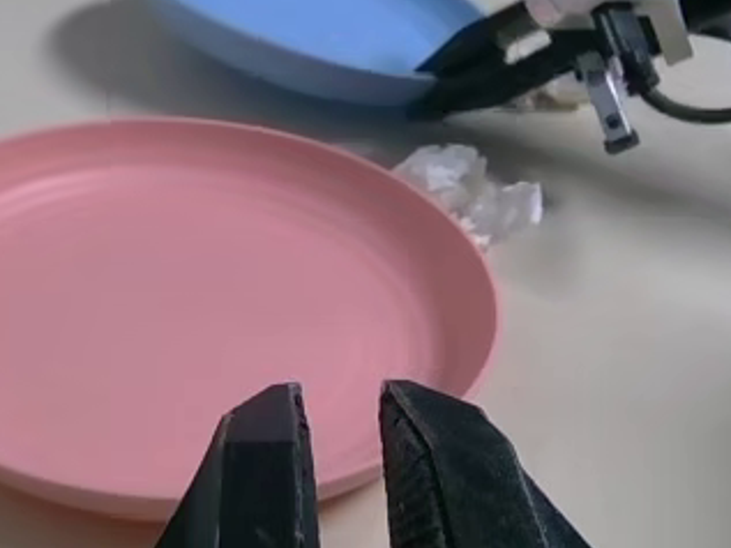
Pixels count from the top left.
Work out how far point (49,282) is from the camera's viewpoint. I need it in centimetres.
28.6
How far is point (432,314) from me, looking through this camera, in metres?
0.301
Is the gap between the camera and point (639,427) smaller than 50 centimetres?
yes
